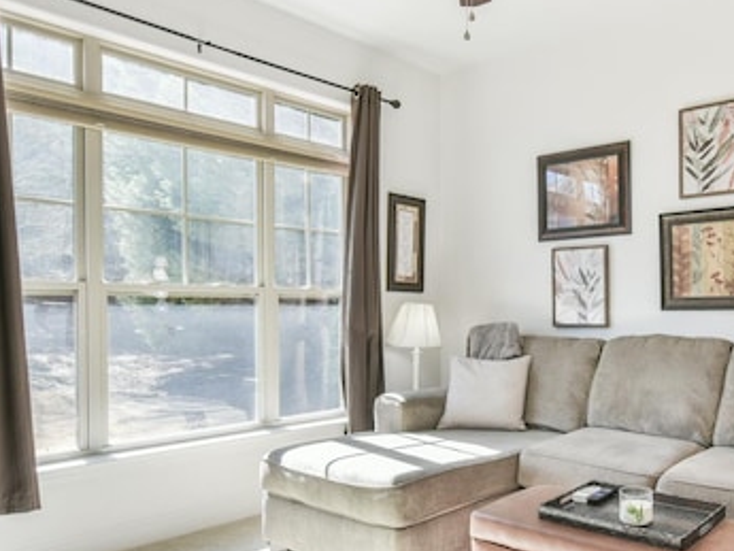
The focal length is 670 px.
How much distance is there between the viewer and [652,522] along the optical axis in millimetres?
1816

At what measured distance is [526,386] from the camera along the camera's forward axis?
3.61m

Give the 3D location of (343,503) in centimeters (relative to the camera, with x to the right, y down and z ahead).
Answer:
(-8, 91, 269)

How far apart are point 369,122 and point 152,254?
1485mm

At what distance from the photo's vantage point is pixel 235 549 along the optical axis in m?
3.20

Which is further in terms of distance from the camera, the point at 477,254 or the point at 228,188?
the point at 477,254

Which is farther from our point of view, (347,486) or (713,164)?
(713,164)

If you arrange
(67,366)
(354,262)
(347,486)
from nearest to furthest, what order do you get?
(347,486)
(67,366)
(354,262)

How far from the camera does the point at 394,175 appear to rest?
176 inches

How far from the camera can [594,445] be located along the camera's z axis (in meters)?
2.88

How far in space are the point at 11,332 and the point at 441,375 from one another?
2.61 meters

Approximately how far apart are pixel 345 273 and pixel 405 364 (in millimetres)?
824

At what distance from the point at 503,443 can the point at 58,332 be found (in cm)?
207

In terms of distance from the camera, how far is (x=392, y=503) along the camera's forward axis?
8.28ft

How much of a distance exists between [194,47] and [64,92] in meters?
0.66

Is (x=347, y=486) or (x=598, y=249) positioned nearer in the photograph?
(x=347, y=486)

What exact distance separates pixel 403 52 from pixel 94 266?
7.63 ft

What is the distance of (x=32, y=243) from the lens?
322 cm

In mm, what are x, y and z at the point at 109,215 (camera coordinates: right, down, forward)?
(-1168, -270, 3435)

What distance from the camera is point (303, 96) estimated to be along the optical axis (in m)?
4.08

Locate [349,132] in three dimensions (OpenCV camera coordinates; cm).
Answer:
(-8, -88, 428)

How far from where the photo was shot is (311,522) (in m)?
2.88

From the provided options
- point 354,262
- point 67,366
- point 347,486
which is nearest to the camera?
point 347,486
